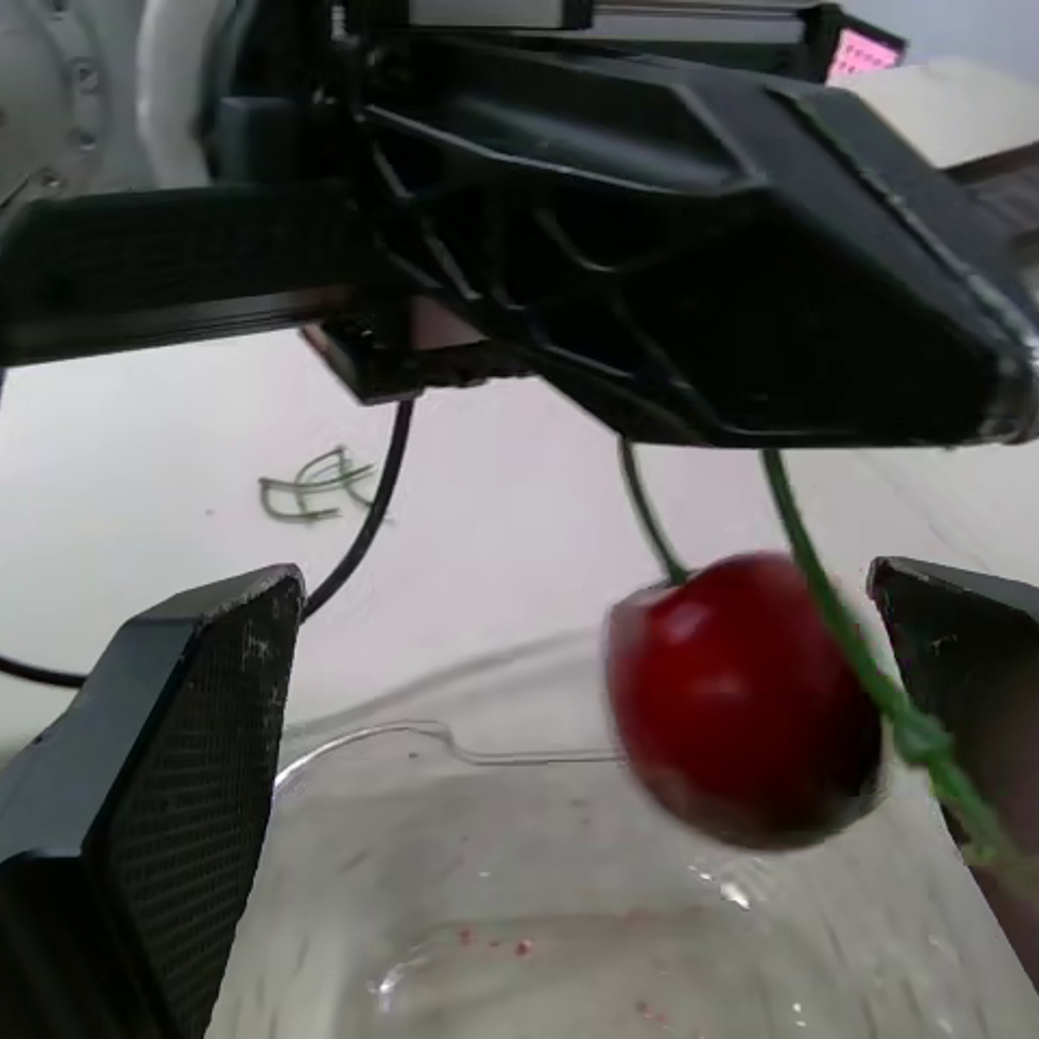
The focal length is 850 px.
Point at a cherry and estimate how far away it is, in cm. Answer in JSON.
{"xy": [739, 695], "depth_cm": 7.3}
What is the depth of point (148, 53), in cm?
10.7
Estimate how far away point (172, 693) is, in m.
0.065
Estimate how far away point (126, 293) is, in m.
0.092
